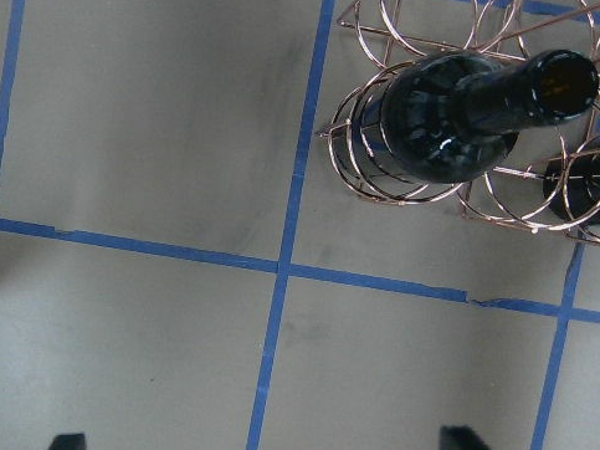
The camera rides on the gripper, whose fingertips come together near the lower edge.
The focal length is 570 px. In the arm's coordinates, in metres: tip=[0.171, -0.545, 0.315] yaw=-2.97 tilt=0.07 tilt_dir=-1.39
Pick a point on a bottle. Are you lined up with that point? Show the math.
Bottle: at (455, 111)
Where the gripper would land: (233, 293)
Gap right in the image ≈ 0.105 m
Gap up in the image ≈ 0.114 m
Image right, in the arm's axes = (cos(yaw), sin(yaw)) = (cos(-2.97), sin(-2.97)) = (-0.985, -0.171)
Image up, in the arm's axes = (-sin(yaw), cos(yaw)) = (0.171, -0.985)
Move = gap right · image right + gap up · image up = 0.105 · (-0.985, -0.171) + 0.114 · (0.171, -0.985) = (-0.084, -0.130) m
New position = tip + move = (0.171, -0.545) + (-0.084, -0.130) = (0.087, -0.675) m
Length of the move = √((-0.084)² + (-0.130)²) = 0.155 m
Lined up (within 0.02 m)? 0.155 ≥ 0.02, so no
